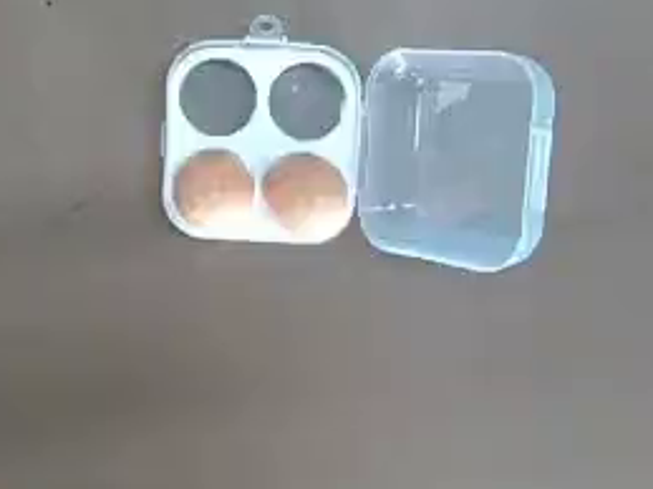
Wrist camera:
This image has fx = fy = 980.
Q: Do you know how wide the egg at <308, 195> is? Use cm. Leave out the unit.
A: 4.7
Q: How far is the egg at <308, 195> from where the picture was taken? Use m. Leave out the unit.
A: 0.497
